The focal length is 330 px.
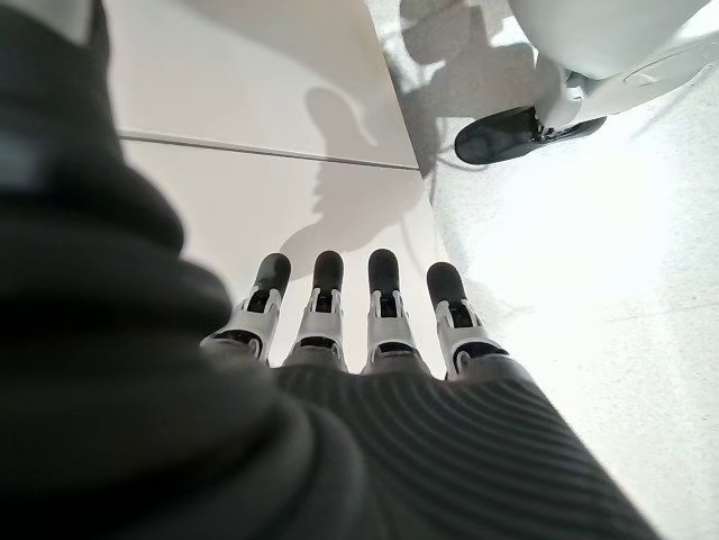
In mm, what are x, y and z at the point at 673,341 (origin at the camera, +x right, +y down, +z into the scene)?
(450, 90, 426)

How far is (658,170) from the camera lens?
39.8 cm

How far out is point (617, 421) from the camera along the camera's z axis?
47.4 centimetres

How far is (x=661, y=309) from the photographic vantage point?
42.7 cm

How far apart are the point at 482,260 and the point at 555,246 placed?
0.315ft

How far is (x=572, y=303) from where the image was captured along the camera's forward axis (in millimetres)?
473

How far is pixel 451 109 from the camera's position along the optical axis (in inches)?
19.05

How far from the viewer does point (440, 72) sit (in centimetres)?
47.7

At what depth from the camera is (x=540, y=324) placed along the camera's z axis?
499 millimetres

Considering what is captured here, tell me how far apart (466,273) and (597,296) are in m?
0.171

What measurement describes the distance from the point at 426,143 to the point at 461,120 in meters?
0.055

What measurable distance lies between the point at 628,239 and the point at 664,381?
7.94 inches

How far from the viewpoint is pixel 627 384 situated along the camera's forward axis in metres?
0.460

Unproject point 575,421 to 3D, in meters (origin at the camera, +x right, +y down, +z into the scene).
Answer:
(0.371, 0.225, 0.500)

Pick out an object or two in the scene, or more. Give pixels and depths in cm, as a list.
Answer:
- pale floor (584,248): 45.3 cm
